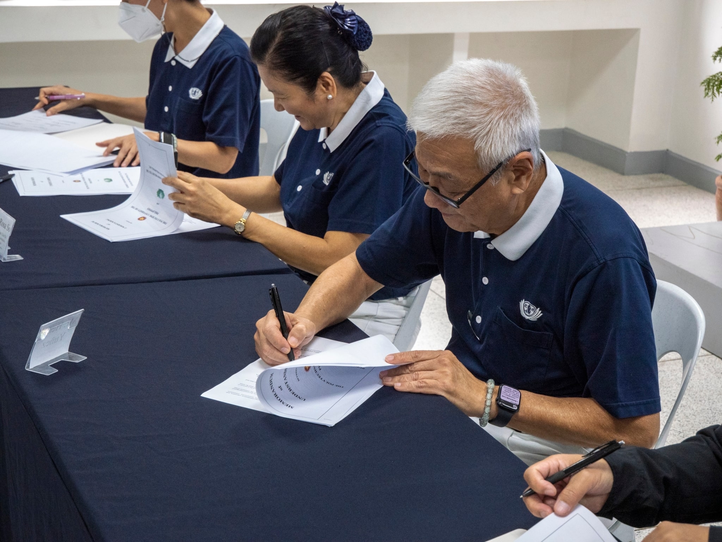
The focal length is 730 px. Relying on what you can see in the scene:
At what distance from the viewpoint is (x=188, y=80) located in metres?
2.49

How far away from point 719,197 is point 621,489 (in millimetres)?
2699

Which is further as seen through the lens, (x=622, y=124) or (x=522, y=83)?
(x=622, y=124)

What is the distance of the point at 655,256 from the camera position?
2986 millimetres

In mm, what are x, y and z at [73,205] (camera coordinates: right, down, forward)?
(-796, -180, 2014)

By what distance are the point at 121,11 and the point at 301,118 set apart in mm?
1108

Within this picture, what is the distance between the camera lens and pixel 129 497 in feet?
3.11

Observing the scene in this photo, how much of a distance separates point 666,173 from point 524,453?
4.06m

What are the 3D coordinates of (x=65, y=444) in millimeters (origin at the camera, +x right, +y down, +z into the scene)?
(-428, 251, 1052)

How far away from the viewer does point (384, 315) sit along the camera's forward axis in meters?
1.97

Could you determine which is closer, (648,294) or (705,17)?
(648,294)

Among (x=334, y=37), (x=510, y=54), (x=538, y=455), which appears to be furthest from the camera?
(x=510, y=54)

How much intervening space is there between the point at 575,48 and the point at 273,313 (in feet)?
15.2

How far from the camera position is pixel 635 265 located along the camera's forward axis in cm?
118

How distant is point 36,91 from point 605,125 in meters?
3.67

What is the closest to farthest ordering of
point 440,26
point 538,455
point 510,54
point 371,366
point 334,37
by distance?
point 371,366
point 538,455
point 334,37
point 440,26
point 510,54

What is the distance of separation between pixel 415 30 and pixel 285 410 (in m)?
3.65

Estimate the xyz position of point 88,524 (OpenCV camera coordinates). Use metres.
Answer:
(-0.35, 0.32, 0.92)

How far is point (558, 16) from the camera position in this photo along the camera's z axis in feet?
15.0

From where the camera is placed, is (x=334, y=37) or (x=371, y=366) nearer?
(x=371, y=366)

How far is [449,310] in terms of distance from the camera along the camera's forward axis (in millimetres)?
1534

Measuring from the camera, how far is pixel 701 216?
418 centimetres

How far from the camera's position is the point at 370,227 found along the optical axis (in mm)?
1756
